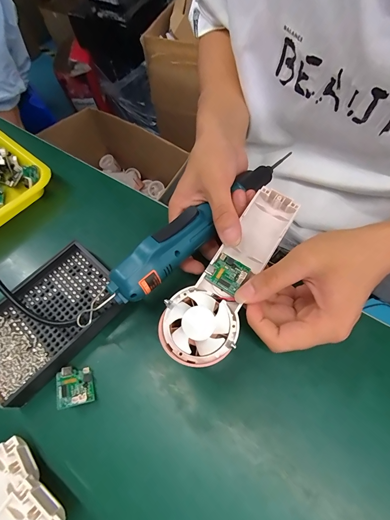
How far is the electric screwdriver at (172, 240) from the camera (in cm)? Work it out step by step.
Edges: (82, 328), (259, 166)
Real size parallel to the image plane ≈ 22.6 cm
Size in the image = sqrt((259 - 82)^2 + (328 - 166)^2) = 240 px
Focal length ≈ 270 px
Depth = focal length * real size / size in the image = 270 * 22.6 / 240 = 25.4 cm
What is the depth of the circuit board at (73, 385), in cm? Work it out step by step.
Edges: (70, 366), (70, 407)
Real size parallel to the image plane ≈ 3.6 cm
Size in the image = 407 - 366 = 41 px
Depth = focal length * real size / size in the image = 270 * 3.6 / 41 = 23.7 cm
